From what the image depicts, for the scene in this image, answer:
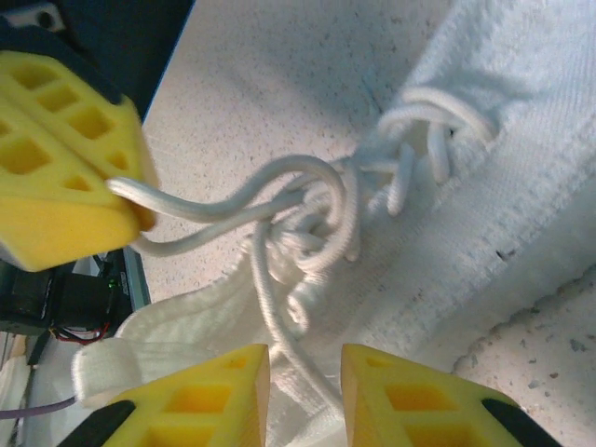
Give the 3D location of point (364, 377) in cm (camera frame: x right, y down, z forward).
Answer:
(1.3, 3.0, 7.2)

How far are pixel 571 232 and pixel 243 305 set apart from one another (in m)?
0.105

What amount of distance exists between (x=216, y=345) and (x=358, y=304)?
54 millimetres

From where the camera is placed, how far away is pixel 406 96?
0.399 ft

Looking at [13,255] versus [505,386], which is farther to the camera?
[505,386]

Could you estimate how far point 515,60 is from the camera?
0.122 metres

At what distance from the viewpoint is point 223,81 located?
0.380 metres

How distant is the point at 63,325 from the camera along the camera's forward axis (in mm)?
405

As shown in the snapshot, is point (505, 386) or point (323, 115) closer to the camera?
point (505, 386)

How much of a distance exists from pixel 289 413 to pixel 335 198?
8.2 centimetres

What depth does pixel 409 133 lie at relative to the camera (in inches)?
4.80

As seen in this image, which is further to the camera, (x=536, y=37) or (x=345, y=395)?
(x=536, y=37)

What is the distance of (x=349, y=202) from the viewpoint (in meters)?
0.110

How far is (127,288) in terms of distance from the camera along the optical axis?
448 mm

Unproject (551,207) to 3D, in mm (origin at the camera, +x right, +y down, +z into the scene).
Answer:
(71, -6, 101)

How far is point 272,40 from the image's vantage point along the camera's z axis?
319mm

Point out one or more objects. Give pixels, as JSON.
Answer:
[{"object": "single lace strand", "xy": [280, 326]}]
